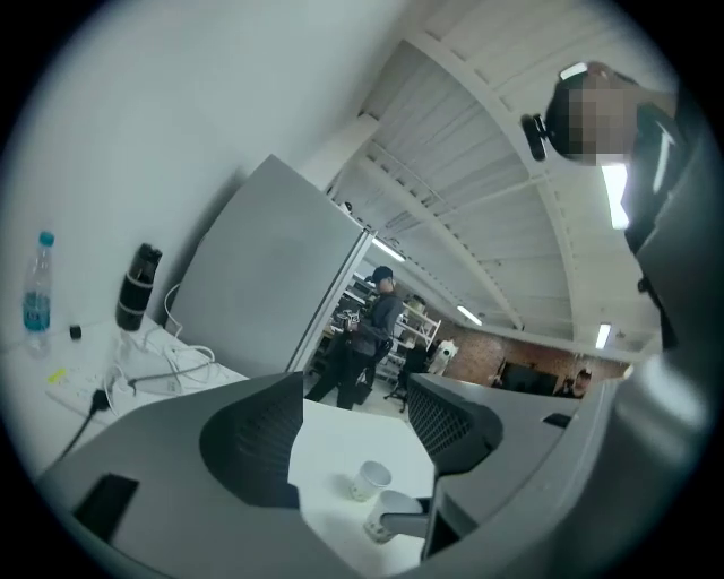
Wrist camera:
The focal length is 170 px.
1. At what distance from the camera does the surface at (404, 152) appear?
1.60 m.
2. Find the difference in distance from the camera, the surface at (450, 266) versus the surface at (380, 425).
2.65 m.
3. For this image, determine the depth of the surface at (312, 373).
2.39 m.
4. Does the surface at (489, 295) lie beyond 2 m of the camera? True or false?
True.
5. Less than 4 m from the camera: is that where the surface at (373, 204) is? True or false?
True.
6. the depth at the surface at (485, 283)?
2.81 m.
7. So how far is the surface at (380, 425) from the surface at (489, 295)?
3.96 m.
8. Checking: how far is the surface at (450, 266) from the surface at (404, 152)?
2.40 m.
